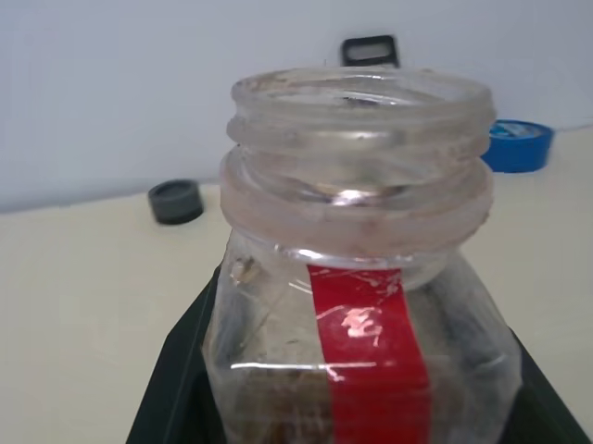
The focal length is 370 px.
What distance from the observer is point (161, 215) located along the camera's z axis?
0.467m

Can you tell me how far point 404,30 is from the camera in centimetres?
52.5

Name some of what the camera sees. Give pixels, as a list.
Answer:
- red label strip [366,333]

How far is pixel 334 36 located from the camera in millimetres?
506

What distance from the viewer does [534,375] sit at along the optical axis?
7.3 cm
